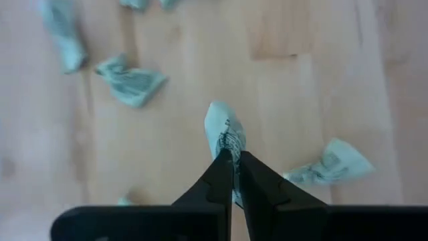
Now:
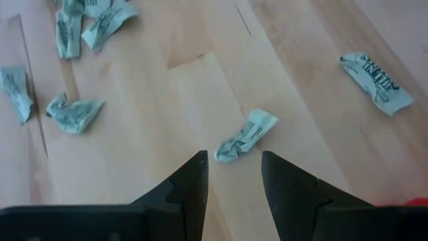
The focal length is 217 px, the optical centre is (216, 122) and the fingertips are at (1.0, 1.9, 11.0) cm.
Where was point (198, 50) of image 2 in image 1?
[292, 49]
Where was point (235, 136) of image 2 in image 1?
[312, 164]
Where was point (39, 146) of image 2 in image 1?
[83, 103]
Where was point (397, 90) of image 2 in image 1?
out of view
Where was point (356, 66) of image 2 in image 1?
out of view
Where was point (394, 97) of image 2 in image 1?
out of view
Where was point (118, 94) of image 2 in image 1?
[184, 71]
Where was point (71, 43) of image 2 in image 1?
out of view
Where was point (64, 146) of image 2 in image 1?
[114, 114]
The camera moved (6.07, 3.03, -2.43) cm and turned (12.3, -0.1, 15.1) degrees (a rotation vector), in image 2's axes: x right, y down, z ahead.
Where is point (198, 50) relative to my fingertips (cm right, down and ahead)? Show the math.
In image 1: (292, 49)
Lens distortion: small
Without the rotation = (292, 49) rotated by (-12.3, 0.1, -15.1) degrees = (274, 81)
Disparity in x = 274 - 198 = 76 px
Pixels from centre = 274 - 216 = 58 px
Depth = (focal length * move right - pixels from centre * move ahead) / disparity = (217 * 6.07 - 58 * (-2.43)) / 76 = (1317.19 - (-140.94)) / 76 = 1458.13 / 76 = 19.2 cm
Right of the camera = (x - centre x) * depth / focal length = (198 - 216) * 19.2 / 217 = -1.6 cm
Down from the camera = (y - centre y) * depth / focal length = (50 - 122) * 19.2 / 217 = -6.4 cm
From the fingertips = (right, down, depth) - fingertips = (-1.6, -6.4, 19.2) - (1.0, 1.9, 11.0) = (-2.6, -8.3, 8.2) cm
Between the fingers? no
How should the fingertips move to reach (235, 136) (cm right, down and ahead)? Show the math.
In image 1: (312, 164)
Lens distortion: small
Without the rotation = (312, 164) rotated by (-12.3, 0.1, -15.1) degrees = (332, 186)
Disparity in x = 332 - 235 = 97 px
Pixels from centre = 332 - 216 = 116 px
Depth = (focal length * move right - pixels from centre * move ahead) / disparity = (217 * 6.07 - 116 * (-2.43)) / 97 = (1317.19 - (-281.88)) / 97 = 1599.07 / 97 = 16.5 cm
Right of the camera = (x - centre x) * depth / focal length = (235 - 216) * 16.5 / 217 = 1.4 cm
Down from the camera = (y - centre y) * depth / focal length = (136 - 122) * 16.5 / 217 = 1.1 cm
From the fingertips = (right, down, depth) - fingertips = (1.4, 1.1, 16.5) - (1.0, 1.9, 11.0) = (0.4, -0.8, 5.5) cm
Between the fingers? no
